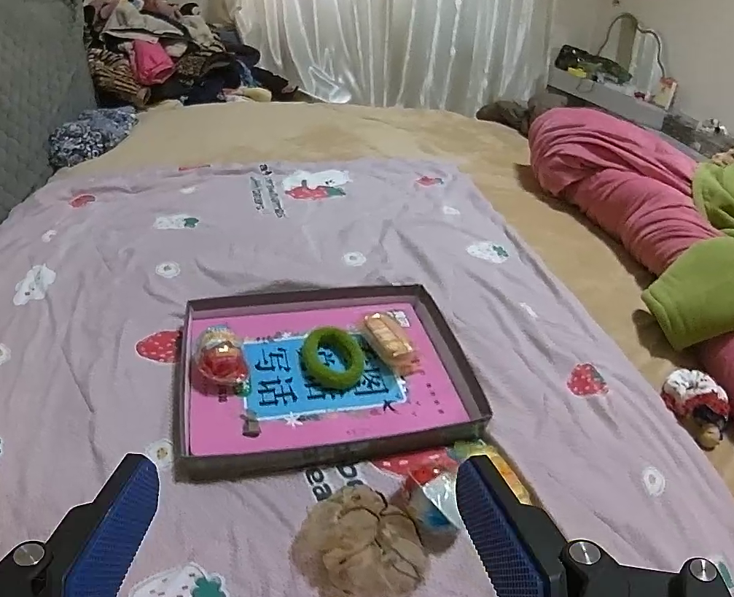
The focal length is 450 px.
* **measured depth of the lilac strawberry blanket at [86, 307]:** 0.5m
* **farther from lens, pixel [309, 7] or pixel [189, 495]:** Pixel [309, 7]
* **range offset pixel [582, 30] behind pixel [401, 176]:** 1.7m
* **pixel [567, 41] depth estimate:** 2.7m
